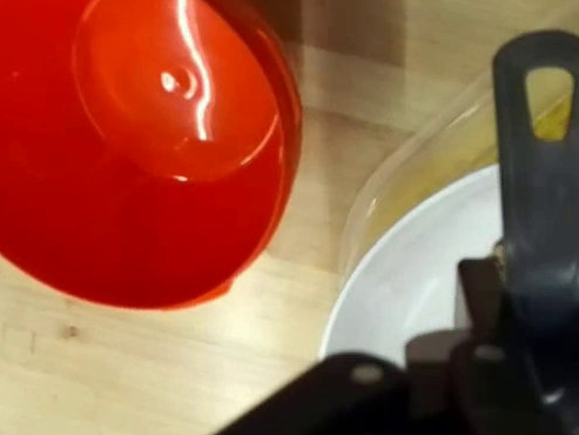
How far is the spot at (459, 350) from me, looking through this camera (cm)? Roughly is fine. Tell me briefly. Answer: The z-distance from the camera to the spot at (459, 350) is 13 centimeters.
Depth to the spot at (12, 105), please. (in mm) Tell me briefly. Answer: Measured from the camera, the spot at (12, 105) is 360 millimeters away.
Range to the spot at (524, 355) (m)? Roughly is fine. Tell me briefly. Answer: Looking through the camera, the spot at (524, 355) is about 0.13 meters away.
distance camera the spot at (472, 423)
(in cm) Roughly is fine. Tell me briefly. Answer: The spot at (472, 423) lies at roughly 10 centimeters from the camera.
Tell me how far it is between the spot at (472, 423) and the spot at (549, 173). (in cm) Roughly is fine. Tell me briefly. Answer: Going straight from the spot at (472, 423) to the spot at (549, 173) covers 6 centimeters.
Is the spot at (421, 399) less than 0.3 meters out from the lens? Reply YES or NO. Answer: YES.
